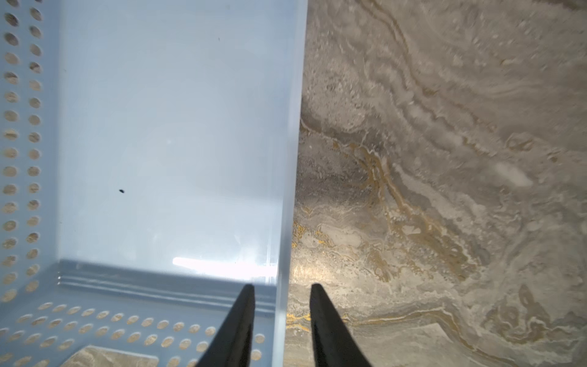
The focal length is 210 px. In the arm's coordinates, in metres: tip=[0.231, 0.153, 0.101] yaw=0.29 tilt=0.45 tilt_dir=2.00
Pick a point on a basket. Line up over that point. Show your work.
Basket: at (153, 93)
Going straight down, the gripper lands at: (287, 292)
Error right in the image ~ -0.132 m
Error up in the image ~ 0.125 m
Image right, in the arm's axes = (cos(yaw), sin(yaw)) = (cos(0.29), sin(0.29)) = (0.958, 0.286)
Image up, in the arm's axes = (-sin(yaw), cos(yaw)) = (-0.286, 0.958)
Move = error right * image right + error up * image up = -0.132 * (0.958, 0.286) + 0.125 * (-0.286, 0.958) = (-0.162, 0.082) m
New position = tip + move = (0.231, 0.153) + (-0.162, 0.082) = (0.069, 0.235) m
Length of the move = sqrt((-0.162)**2 + 0.082**2) = 0.182 m
Already lined up (within 0.02 m)? 0.182 >= 0.02, so no
